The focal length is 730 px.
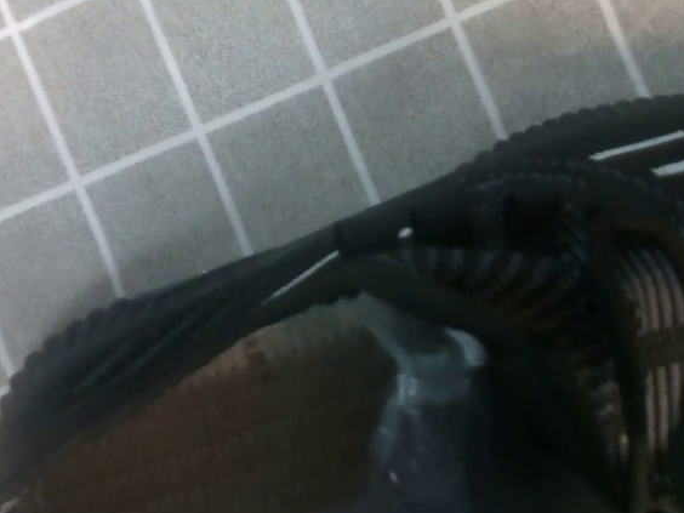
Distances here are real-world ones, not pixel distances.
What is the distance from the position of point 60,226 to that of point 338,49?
0.096 meters

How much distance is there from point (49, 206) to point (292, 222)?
0.072m

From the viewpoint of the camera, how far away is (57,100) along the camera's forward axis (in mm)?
213

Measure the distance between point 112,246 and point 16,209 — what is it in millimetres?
31

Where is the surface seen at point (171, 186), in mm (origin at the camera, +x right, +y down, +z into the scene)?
(-49, -20, 211)

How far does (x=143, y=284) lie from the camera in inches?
8.31

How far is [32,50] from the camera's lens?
0.213 m

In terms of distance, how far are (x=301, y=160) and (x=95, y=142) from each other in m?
0.060

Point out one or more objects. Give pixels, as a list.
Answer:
- shoe (523, 222)

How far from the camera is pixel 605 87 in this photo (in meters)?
0.205

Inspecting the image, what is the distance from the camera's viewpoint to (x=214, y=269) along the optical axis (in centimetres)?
21.1

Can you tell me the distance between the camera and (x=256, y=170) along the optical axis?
0.689 ft

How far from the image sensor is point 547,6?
0.206 m

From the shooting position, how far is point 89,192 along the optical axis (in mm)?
212

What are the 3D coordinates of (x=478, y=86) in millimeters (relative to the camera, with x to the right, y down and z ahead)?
(38, -47, 207)
